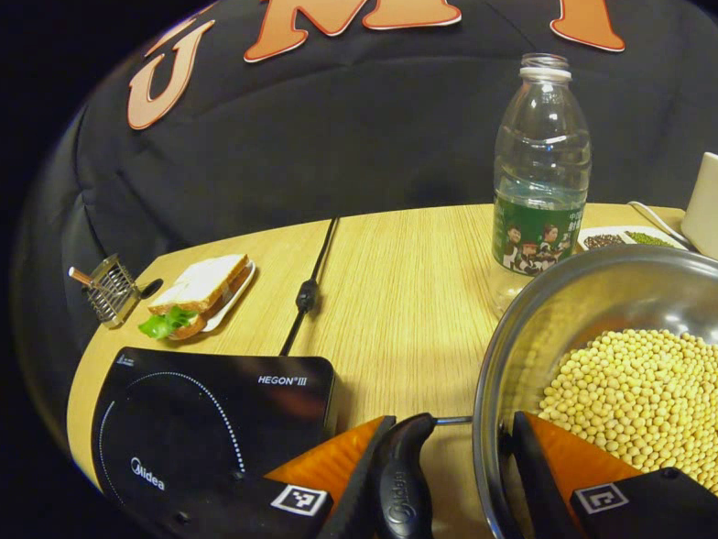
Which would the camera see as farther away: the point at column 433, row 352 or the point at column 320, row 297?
My answer is the point at column 320, row 297.
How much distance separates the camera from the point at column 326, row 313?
It's roughly 276 mm from the lens.
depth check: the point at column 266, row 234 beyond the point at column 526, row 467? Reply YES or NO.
YES
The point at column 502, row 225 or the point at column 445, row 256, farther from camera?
Probably the point at column 445, row 256.
